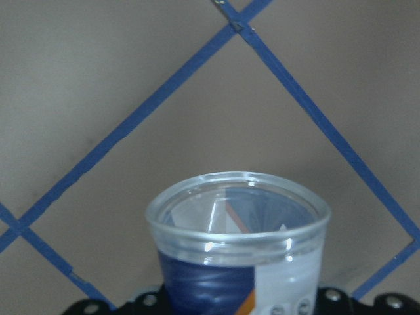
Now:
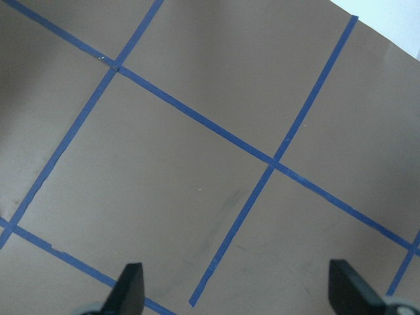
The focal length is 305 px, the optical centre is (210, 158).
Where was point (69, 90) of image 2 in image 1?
[155, 42]
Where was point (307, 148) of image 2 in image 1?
out of view
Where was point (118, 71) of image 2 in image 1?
[241, 33]
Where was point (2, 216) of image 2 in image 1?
[9, 209]
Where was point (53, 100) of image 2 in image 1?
[127, 52]
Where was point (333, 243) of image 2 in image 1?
out of view
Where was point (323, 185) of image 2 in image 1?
out of view
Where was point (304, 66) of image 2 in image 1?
out of view
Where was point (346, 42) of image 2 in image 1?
out of view
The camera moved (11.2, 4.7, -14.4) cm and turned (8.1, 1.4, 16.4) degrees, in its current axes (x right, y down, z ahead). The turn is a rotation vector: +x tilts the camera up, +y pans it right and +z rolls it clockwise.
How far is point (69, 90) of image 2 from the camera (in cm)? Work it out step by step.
Same point in image 1: (155, 42)
Lens distortion: small
Without the rotation = (155, 42) rotated by (-8.1, -1.4, -16.4) degrees = (126, 108)
Disparity in x = 126 - 69 = 57 px
Pixels from centre = 126 - 210 = -84 px
Depth = (focal length * move right - pixels from centre * move ahead) / disparity = (305 * 11.2 - (-84) * (-14.4)) / 57 = (3416 - 1209.6) / 57 = 2206.4 / 57 = 38.7 cm
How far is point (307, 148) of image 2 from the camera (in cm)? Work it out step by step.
Same point in image 1: out of view, so can't triangulate
Estimated depth ~ 41.2 cm
